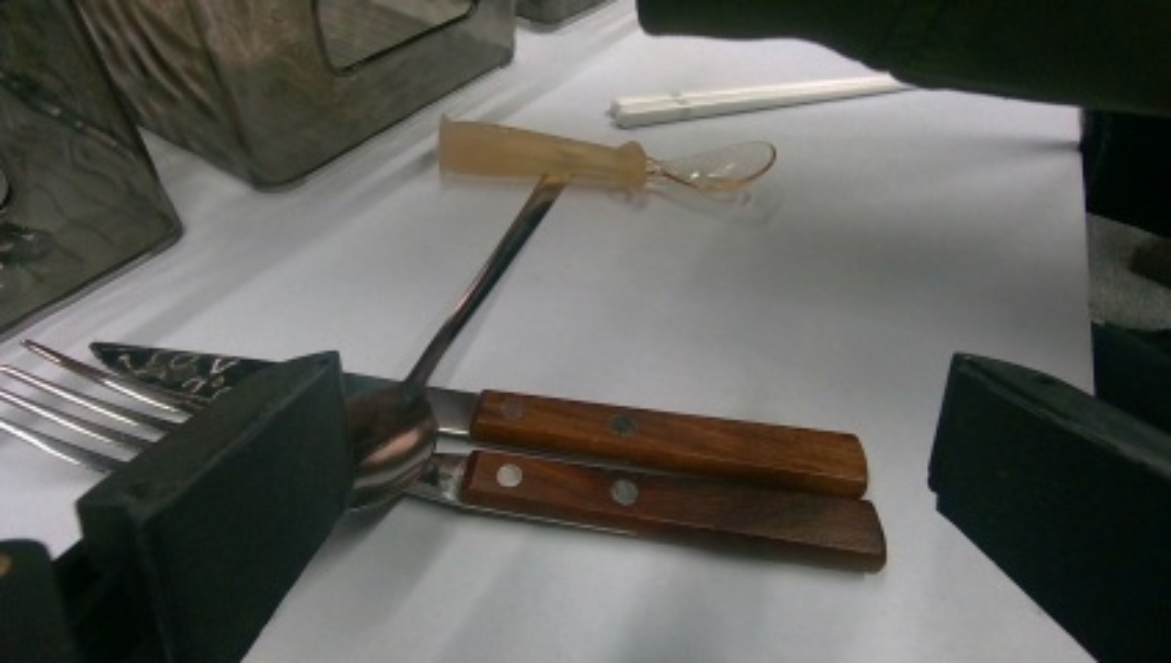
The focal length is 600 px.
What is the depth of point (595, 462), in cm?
14.8
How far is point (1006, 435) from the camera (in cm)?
7.2
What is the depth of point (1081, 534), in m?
0.065
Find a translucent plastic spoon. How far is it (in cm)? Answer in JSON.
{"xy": [492, 150], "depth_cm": 22.5}
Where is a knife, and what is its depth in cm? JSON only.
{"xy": [782, 457], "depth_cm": 14.6}
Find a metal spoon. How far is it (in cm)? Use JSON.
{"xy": [388, 412], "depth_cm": 13.2}
